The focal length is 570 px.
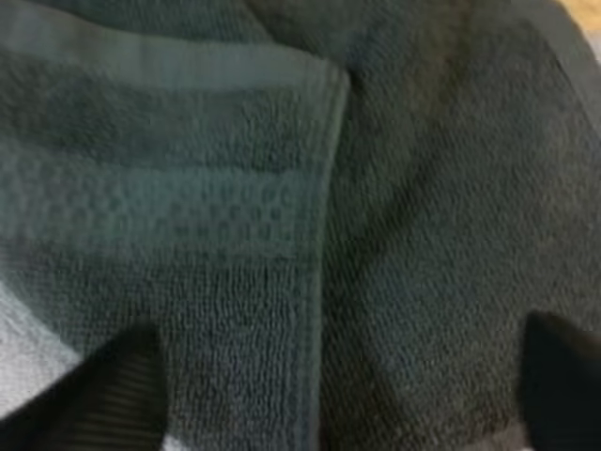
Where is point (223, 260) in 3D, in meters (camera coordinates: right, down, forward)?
(-0.023, 0.007, 0.155)

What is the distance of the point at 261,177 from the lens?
16.2 centimetres

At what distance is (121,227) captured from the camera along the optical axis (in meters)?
0.16

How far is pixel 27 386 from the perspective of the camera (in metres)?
0.15

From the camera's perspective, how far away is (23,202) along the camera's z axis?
0.16 meters

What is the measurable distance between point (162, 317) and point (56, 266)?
1.24 inches

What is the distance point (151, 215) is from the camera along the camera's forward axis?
0.16 meters

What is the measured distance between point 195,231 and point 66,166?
4.1 centimetres

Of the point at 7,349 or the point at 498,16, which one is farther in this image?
the point at 498,16

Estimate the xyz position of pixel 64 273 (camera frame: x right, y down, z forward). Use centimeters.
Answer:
(-6.4, 1.0, 15.3)

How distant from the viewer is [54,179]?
0.16m

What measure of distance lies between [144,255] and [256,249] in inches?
1.20

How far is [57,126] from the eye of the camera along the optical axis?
0.16 metres

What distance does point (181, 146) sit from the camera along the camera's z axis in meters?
0.17

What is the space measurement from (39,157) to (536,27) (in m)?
0.16
